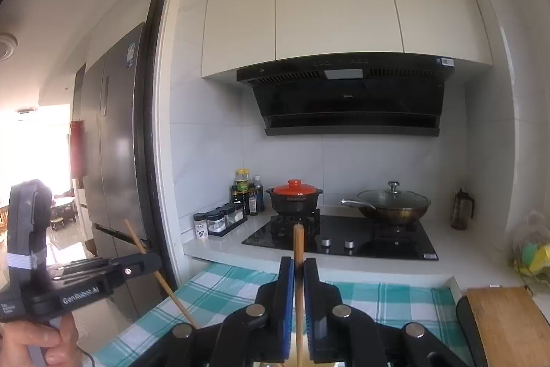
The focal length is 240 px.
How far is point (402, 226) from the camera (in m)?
0.873
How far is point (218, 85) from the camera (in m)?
1.070
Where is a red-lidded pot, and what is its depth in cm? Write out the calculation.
Position in the image: (295, 198)
Edges: (271, 197), (317, 197)
Size in pixels = 317 − 271 = 46 px
Physical size ≈ 20.0 cm
Distance = focal length × physical size ÷ size in pixels = 240 × 20.0 ÷ 46 = 104.3 cm
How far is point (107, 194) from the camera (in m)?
1.006
